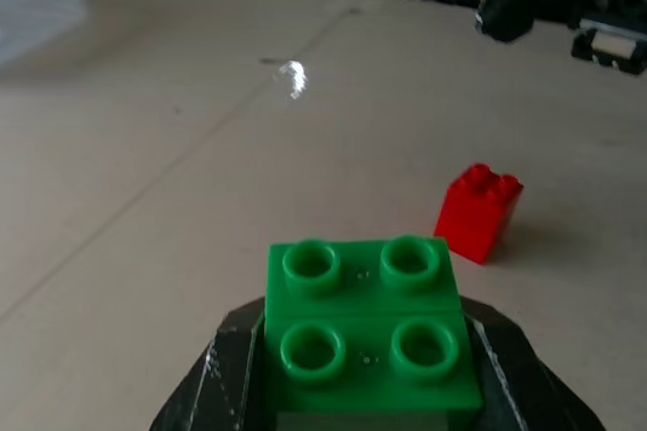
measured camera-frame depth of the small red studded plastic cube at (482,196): 23.4 centimeters
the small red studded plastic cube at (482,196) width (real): 3.3 centimeters
